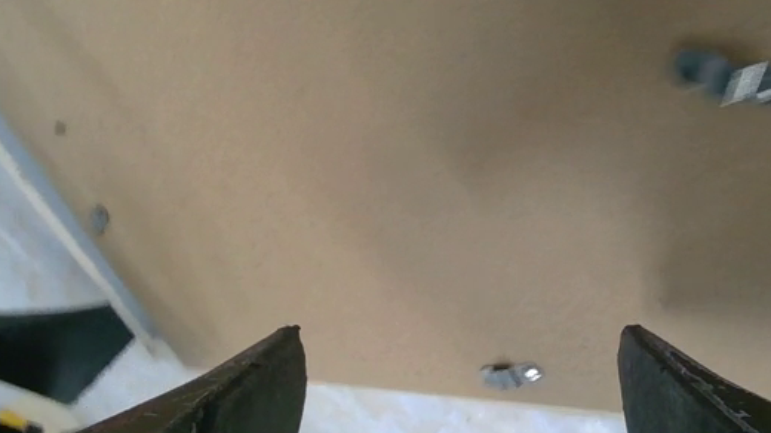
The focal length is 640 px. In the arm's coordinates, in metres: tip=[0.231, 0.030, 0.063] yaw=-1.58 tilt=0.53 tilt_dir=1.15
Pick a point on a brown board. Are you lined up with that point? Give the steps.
Brown board: pixel (398, 156)
Spot straight below the gripper: (519, 260)
Gap right in the picture ≈ -0.035 m
Gap up in the picture ≈ 0.023 m
Picture right, in the arm's axes = (cos(yaw), sin(yaw)) = (cos(-1.58), sin(-1.58)) = (-0.009, -1.000)
Picture up, in the arm's axes = (-sin(yaw), cos(yaw)) = (1.000, -0.009)
Move = gap right · picture right + gap up · picture up = -0.035 · (-0.009, -1.000) + 0.023 · (1.000, -0.009) = (0.023, 0.035) m
Goal = tip + move = (0.231, 0.030) + (0.023, 0.035) = (0.254, 0.065) m
Distance to move = √(0.023² + 0.035²) = 0.042 m
Lined up (within 0.02 m)? 0.042 ≥ 0.02, so no
